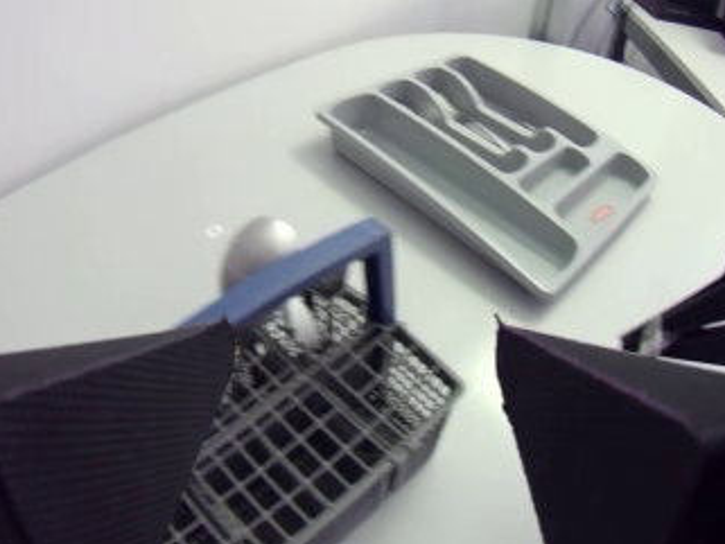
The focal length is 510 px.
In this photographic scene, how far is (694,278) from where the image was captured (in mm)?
501

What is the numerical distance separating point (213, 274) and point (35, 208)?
28.4 centimetres

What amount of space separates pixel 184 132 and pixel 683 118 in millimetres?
813

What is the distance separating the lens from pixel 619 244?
1.765ft

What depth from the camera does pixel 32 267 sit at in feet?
1.63

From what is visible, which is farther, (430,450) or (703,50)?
(703,50)

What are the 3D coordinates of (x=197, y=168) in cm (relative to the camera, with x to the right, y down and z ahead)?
(-20.9, -12.6, 61.3)

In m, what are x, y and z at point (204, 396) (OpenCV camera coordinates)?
(-0.031, 0.025, 0.097)

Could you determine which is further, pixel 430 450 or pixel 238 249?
pixel 430 450

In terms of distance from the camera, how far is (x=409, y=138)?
616 mm

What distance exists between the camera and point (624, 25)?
1.21 meters

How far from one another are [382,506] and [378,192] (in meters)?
0.35

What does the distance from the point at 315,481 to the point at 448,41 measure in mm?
839

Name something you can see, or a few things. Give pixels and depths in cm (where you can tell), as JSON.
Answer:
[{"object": "organizer", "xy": [475, 152]}, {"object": "basket", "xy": [308, 457], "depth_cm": 27.9}]

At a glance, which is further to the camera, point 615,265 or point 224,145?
point 224,145

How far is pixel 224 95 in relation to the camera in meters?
0.73

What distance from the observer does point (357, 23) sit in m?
0.87

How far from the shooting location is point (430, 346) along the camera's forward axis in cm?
45.6
